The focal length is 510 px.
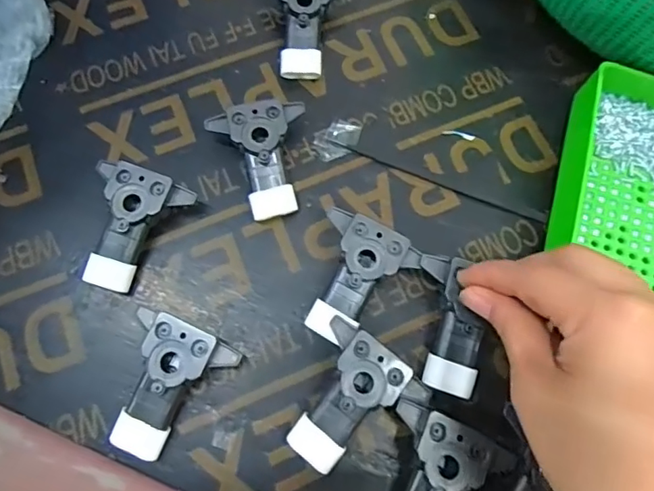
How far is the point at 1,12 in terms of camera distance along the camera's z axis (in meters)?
0.244

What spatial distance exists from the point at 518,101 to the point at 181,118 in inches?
8.51

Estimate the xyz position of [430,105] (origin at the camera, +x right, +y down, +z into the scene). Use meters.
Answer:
(0.066, -0.091, 0.325)

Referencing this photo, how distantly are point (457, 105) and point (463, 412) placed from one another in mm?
181

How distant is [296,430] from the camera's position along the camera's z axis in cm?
26.6

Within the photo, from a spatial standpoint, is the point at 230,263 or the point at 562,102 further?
the point at 562,102

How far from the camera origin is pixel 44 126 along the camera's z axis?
0.312 meters

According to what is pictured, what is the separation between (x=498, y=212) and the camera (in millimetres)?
313

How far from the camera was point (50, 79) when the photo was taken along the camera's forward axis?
30.6cm

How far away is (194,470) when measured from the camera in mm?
265

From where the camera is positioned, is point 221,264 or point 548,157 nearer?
point 221,264

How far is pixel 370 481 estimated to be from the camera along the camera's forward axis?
27.6cm

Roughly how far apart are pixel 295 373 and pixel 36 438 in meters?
0.131

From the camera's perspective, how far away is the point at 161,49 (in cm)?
31.7

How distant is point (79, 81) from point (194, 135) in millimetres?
86

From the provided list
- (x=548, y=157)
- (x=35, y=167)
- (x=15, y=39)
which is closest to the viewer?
(x=15, y=39)

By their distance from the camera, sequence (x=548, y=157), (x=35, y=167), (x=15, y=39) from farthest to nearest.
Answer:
(x=548, y=157) → (x=35, y=167) → (x=15, y=39)

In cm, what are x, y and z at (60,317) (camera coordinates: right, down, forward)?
(-14.6, 3.8, 27.5)

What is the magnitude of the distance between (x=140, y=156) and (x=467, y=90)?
212mm

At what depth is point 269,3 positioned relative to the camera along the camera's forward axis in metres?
0.331

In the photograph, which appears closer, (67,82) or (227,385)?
(227,385)

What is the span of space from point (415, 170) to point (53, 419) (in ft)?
0.789

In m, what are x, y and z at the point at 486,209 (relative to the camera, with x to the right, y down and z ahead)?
(0.094, -0.024, 0.313)
